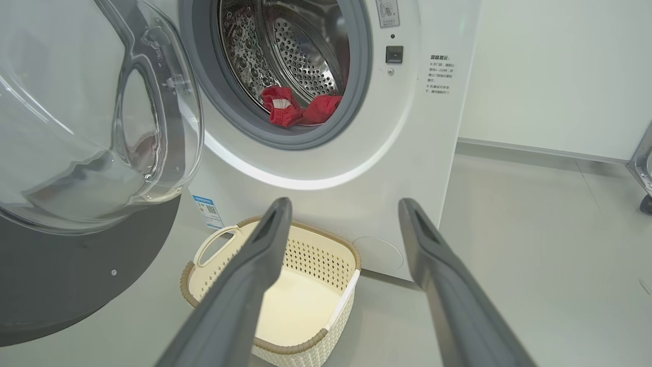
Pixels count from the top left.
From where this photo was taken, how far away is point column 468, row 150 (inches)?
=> Around 42.6 in.
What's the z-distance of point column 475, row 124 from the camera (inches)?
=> Its depth is about 36.4 in.
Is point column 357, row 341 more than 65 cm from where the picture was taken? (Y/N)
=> N.
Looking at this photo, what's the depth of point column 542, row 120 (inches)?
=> It's about 32.9 in away.
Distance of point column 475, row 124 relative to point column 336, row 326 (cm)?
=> Approximately 82.6 cm.
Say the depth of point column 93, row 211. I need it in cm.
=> It's about 26.7 cm away.
